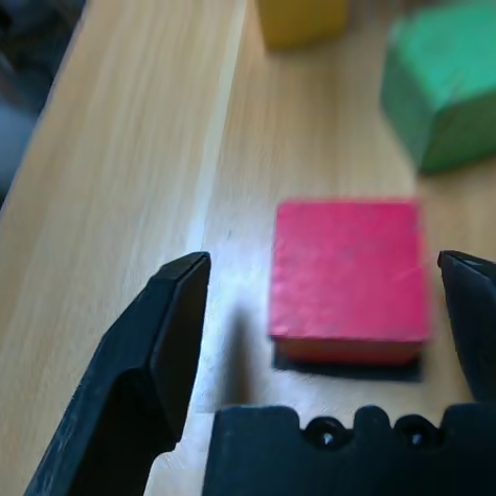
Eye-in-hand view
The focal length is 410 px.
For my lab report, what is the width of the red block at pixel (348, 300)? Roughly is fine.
My estimate is 4 centimetres.
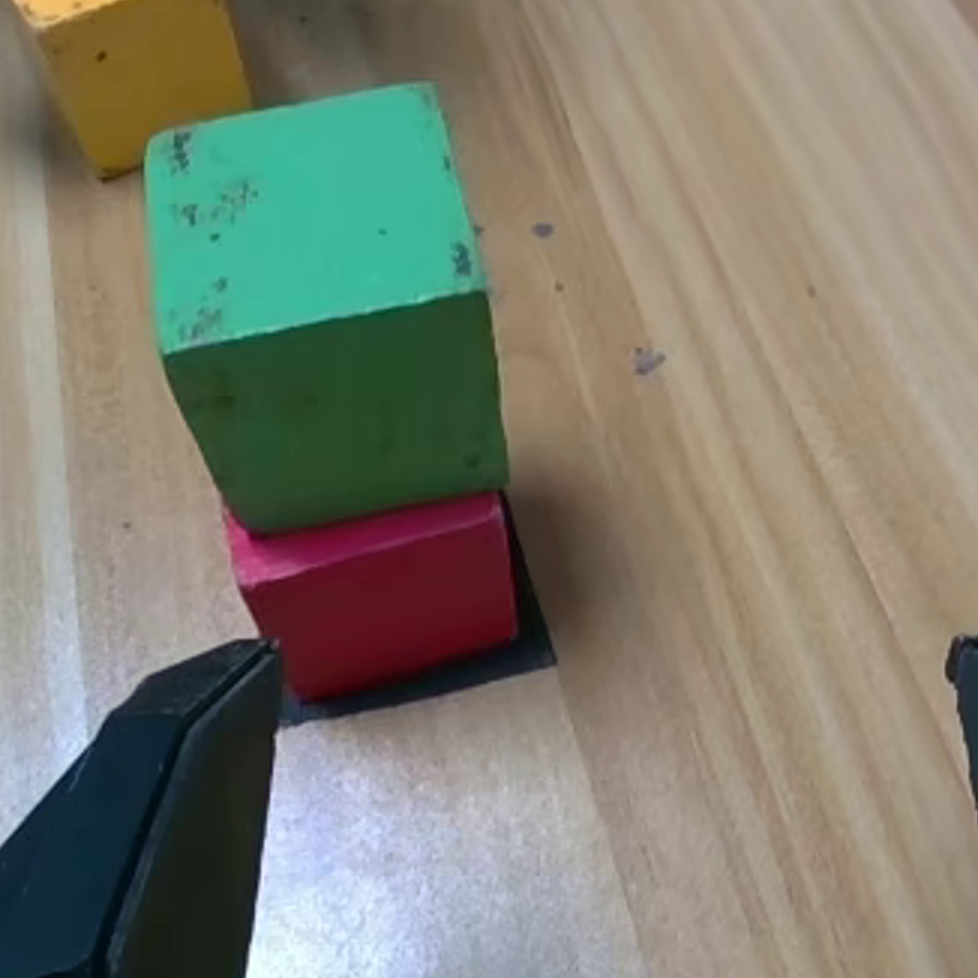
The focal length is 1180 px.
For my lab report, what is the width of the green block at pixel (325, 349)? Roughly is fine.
My estimate is 4 centimetres.
